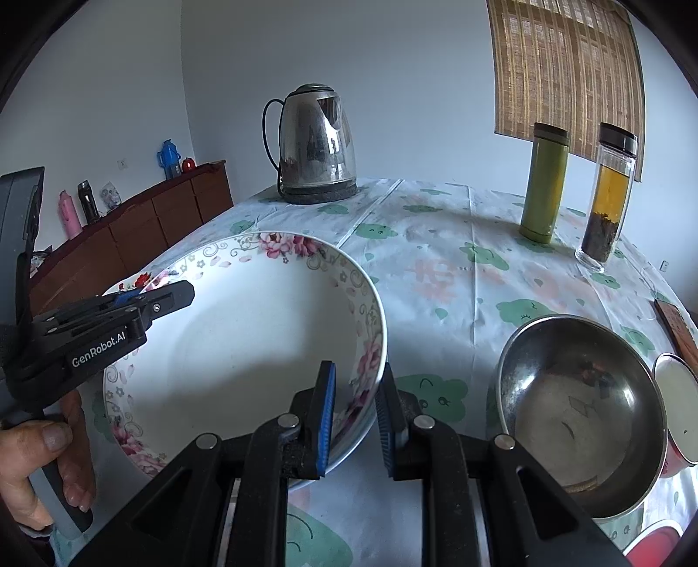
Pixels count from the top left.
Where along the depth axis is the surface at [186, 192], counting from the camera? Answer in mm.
1712

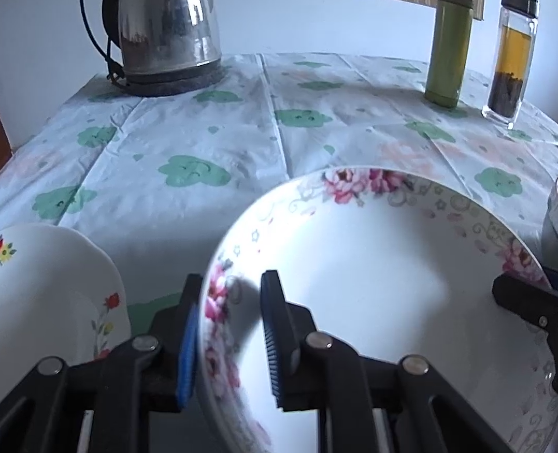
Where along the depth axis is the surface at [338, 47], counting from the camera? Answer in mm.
1579

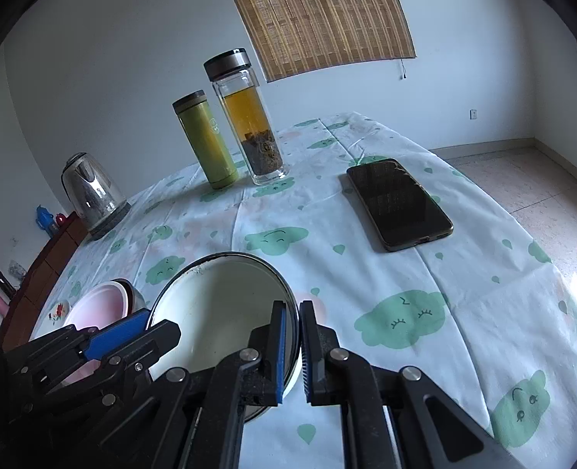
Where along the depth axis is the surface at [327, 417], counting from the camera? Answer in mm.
111

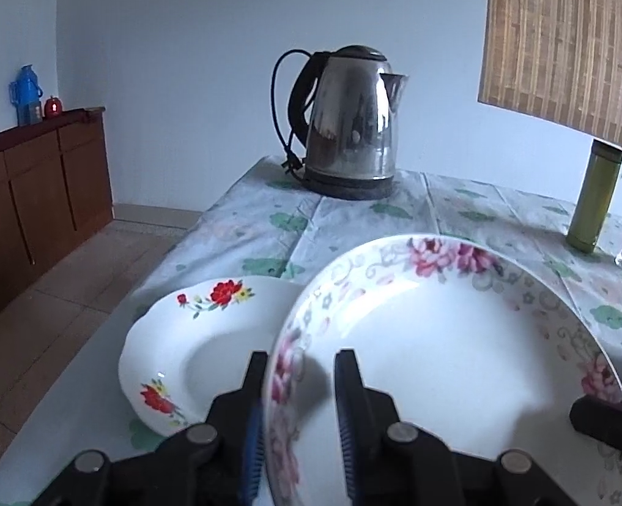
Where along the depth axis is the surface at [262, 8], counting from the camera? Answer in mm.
1596

